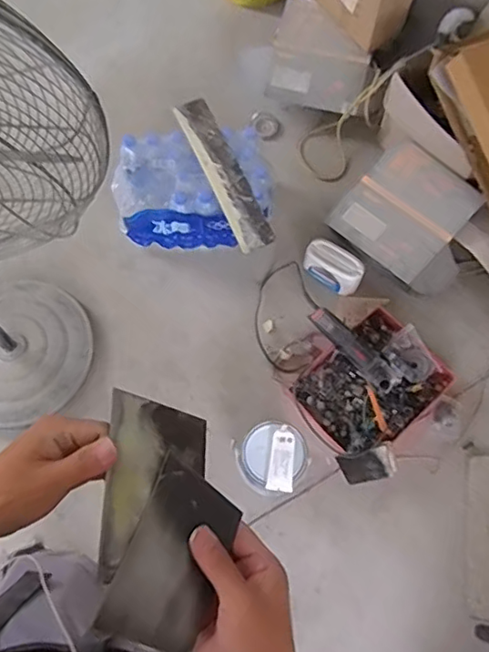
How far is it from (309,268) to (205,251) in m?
0.282

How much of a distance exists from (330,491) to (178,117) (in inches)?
38.99

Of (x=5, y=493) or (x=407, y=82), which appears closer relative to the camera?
(x=5, y=493)

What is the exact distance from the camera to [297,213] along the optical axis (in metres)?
1.615

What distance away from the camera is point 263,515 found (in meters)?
1.366

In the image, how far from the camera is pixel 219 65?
1.863 metres

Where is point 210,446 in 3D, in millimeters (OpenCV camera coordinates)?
(-82, 294, 1402)

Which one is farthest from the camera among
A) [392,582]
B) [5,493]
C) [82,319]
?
[82,319]

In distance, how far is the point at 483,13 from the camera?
57.11 inches

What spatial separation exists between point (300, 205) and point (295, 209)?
0.021m

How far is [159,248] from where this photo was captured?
1561 mm

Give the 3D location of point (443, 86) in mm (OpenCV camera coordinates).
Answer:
(462, -557, 1369)

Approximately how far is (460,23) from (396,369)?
89.0 centimetres

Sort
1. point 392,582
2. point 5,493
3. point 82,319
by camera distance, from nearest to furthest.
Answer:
point 5,493
point 392,582
point 82,319

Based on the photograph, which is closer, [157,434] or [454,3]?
[157,434]

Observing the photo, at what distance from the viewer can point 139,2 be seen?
1.895m

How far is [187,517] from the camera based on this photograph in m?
0.423

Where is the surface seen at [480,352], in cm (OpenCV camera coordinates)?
(59.1, 6.8, 147.2)

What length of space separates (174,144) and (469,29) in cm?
79.6

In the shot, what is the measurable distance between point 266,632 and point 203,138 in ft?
4.097

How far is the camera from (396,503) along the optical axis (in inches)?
53.65

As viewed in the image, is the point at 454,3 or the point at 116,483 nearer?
the point at 116,483

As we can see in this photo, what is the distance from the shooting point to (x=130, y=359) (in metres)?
1.481
